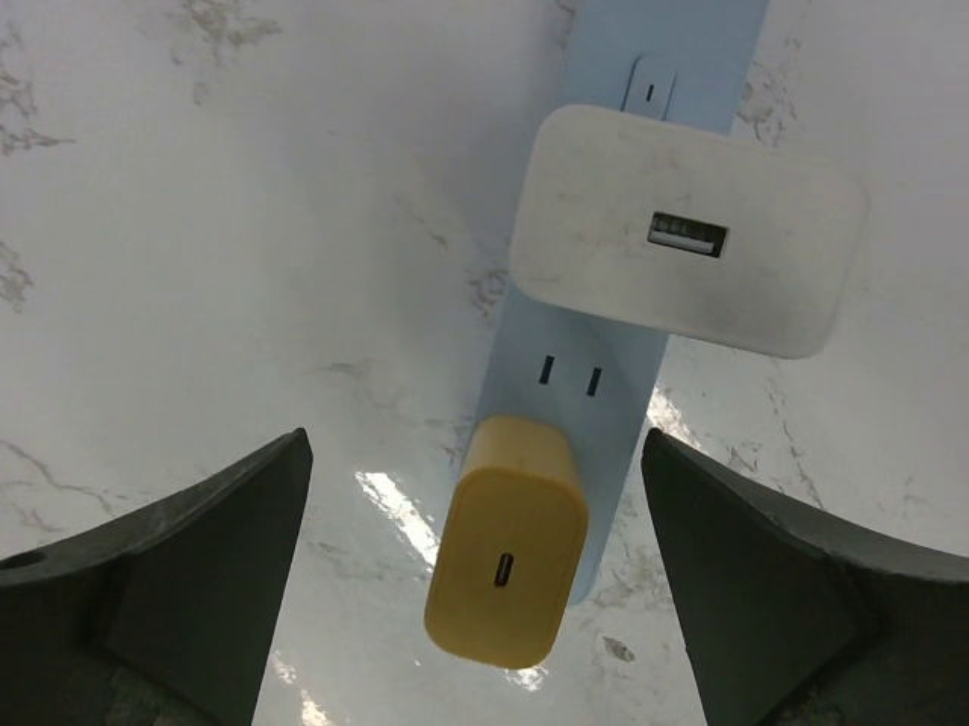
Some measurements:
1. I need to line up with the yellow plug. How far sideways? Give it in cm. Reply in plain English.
0.8 centimeters to the right or so.
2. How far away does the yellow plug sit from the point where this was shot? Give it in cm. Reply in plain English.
11.7 centimeters or so.
